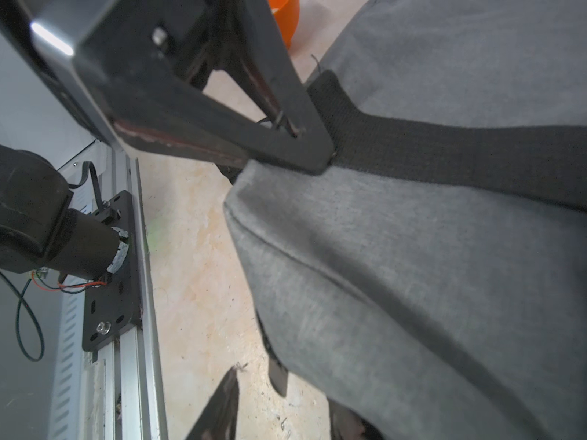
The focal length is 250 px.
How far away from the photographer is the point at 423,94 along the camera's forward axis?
0.440 feet

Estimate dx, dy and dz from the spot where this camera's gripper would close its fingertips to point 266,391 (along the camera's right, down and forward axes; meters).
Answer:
(-0.017, 0.063, 0.083)

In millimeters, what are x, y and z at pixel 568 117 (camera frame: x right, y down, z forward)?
(108, -38, 103)

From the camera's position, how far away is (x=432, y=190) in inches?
3.96

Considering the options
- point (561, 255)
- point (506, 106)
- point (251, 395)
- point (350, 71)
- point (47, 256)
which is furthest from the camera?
point (47, 256)

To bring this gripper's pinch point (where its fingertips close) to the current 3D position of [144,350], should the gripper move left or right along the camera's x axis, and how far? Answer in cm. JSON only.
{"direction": "left", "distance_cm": 14.1}

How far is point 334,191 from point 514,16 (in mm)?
144

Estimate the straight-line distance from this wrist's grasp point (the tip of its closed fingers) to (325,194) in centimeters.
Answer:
6.6

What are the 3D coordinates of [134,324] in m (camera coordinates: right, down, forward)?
(-0.160, 0.098, 0.239)

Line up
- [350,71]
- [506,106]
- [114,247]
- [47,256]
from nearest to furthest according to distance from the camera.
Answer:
[506,106]
[350,71]
[47,256]
[114,247]

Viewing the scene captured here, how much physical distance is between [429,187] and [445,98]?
0.056m

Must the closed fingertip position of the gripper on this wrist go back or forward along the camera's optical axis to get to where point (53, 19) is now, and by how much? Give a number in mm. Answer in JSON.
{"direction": "back", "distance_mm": 26}

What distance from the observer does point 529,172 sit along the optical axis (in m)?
0.093

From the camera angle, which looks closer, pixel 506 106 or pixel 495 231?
pixel 495 231

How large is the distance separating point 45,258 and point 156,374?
0.144m

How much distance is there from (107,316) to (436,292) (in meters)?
0.300

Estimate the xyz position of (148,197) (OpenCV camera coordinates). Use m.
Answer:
(-0.194, -0.027, 0.324)

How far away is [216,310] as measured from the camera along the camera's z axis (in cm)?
21.7

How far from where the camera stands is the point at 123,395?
211mm

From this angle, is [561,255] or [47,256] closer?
[561,255]

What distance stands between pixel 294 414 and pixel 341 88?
18.9 cm

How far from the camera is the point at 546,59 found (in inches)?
4.82

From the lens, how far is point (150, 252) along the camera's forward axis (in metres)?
0.278

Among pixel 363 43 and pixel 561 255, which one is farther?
pixel 363 43

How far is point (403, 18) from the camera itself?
0.534ft

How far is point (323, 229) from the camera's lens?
0.096 m

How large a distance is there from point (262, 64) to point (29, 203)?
23.7cm
